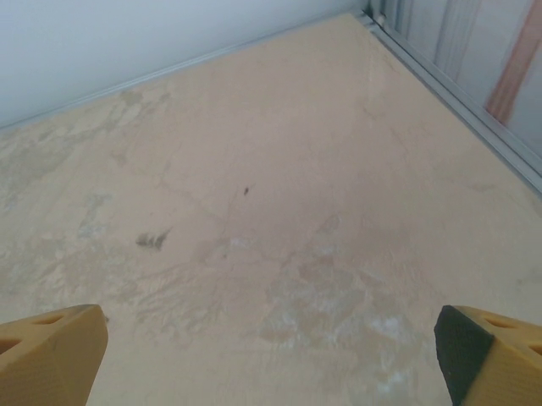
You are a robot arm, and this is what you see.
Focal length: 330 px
What's the extra depth of the spot at x=113, y=331 beyond the spot at x=478, y=371? Measure in metres.
0.188

What's the extra depth of the spot at x=35, y=231 beyond the spot at x=269, y=358? Measure in metres.
0.113

What's the extra depth of the spot at x=146, y=253 beyond the spot at x=329, y=371? Measure in metres.
0.082

